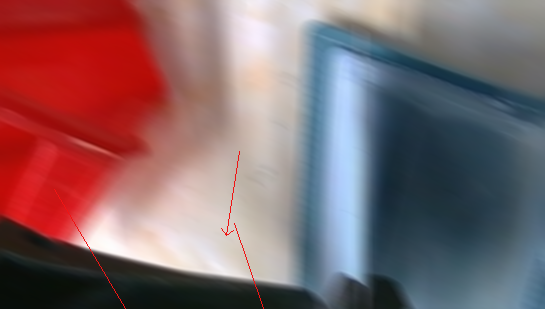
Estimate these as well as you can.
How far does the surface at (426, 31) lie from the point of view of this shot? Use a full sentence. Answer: Along the camera's viewing axis, the surface at (426, 31) is 0.151 meters out.
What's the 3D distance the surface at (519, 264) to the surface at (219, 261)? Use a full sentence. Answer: Going straight from the surface at (519, 264) to the surface at (219, 261) covers 0.134 meters.
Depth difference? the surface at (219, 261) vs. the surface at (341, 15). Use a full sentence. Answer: From the viewpoint, the surface at (219, 261) is farther than the surface at (341, 15) by approximately 0.079 meters.
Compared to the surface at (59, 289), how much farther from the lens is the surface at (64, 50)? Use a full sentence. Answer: The extra depth of the surface at (64, 50) over the surface at (59, 289) is 0.056 meters.
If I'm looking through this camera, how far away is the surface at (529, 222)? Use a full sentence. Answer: The estimated depth of the surface at (529, 222) from the camera is 0.138 meters.
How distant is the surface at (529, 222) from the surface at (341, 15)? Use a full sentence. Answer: From the surface at (341, 15) to the surface at (529, 222) it is 0.074 meters.
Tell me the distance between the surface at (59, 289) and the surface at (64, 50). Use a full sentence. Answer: The distance separating the surface at (59, 289) and the surface at (64, 50) is roughly 0.091 meters.
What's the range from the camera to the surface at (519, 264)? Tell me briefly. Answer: The depth of the surface at (519, 264) is 0.143 meters.
